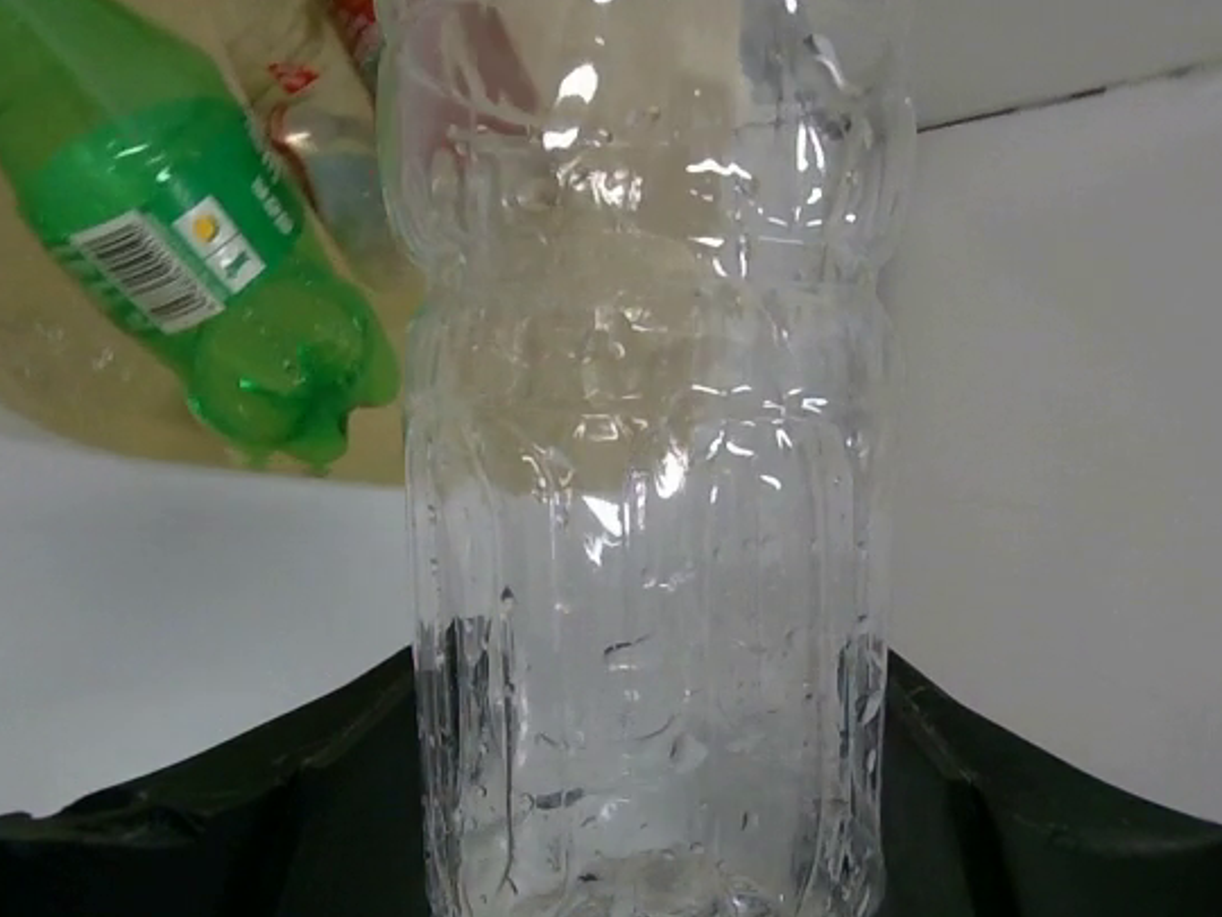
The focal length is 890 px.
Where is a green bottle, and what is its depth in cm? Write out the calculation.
Position in the image: (148, 186)
Edge pixels: (74, 275), (266, 152)
Span in the image = √((266 - 74)² + (275 - 152)²) = 228 px
True span ≈ 5.4 cm
Depth = focal length · true span / span in the image = 890 · 5.4 / 228 = 21.1 cm
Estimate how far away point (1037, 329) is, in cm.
77.7
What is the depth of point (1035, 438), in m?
0.776
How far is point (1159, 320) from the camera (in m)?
0.716
